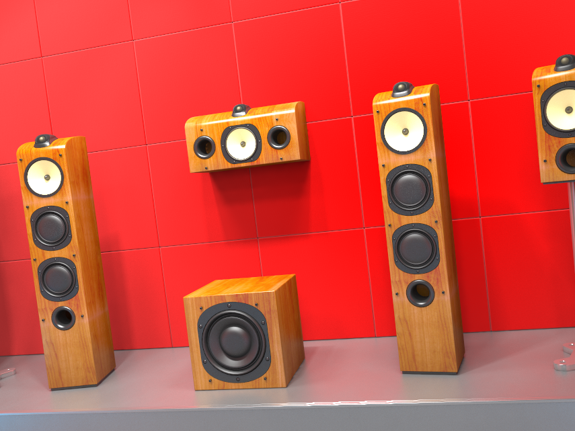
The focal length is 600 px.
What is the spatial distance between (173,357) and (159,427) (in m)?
0.67

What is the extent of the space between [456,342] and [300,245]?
0.88 metres

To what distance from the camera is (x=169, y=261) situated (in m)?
2.90

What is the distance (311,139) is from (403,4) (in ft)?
2.29

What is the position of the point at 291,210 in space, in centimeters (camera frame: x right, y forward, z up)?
(2, 274, 2)

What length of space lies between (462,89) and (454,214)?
531 mm

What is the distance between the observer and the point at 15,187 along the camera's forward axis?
3064mm

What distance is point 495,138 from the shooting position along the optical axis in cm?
252

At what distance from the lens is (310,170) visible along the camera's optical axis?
2709 mm

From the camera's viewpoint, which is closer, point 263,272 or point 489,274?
point 489,274

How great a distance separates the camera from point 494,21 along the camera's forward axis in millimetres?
2483

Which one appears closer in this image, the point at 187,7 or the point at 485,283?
the point at 485,283

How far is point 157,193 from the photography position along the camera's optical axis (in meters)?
2.89

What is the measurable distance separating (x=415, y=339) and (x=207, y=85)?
1.49 metres

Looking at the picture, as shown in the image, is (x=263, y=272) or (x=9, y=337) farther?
(x=9, y=337)

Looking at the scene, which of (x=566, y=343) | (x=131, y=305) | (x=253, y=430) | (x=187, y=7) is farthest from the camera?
(x=131, y=305)

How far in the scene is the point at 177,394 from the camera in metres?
2.24

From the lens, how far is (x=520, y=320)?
2552 millimetres

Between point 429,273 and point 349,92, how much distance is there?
95 cm

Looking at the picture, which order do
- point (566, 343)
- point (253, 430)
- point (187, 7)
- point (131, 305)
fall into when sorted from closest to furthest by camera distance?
point (253, 430) → point (566, 343) → point (187, 7) → point (131, 305)

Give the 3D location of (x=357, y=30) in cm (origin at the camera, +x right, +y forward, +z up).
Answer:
(31, 261, 81)

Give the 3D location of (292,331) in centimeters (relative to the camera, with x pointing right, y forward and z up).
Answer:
(2, 234, -45)

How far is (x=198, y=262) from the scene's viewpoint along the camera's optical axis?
2.87 m
